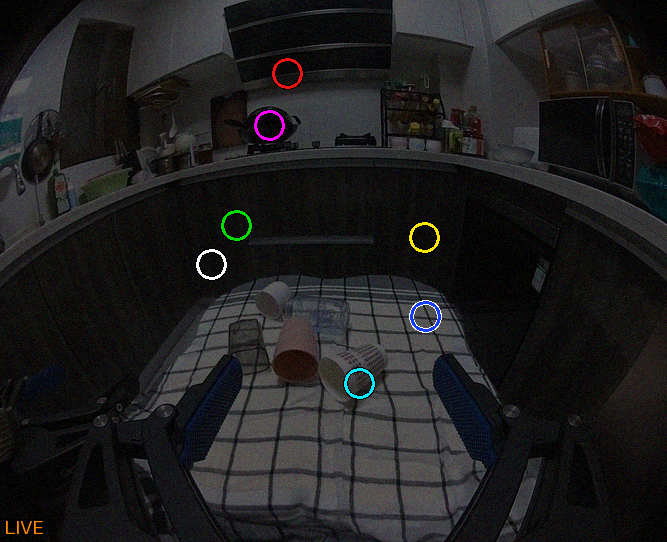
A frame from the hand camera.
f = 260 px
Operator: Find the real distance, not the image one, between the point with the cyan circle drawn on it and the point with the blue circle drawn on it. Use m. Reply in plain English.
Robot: ~0.262 m
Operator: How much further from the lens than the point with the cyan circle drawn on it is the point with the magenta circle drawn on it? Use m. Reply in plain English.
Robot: Estimated 0.698 m.
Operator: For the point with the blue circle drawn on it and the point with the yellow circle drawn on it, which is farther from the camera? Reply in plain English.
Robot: The point with the yellow circle drawn on it is the more distant one.
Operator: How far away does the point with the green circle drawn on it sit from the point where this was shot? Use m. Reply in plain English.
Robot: It's 1.143 m away.
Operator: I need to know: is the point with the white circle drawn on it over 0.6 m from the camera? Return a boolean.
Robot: True
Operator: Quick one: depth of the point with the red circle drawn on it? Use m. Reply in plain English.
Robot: Maybe 1.090 m.
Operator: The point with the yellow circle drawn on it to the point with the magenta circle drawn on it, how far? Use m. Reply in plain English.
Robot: 0.924 m
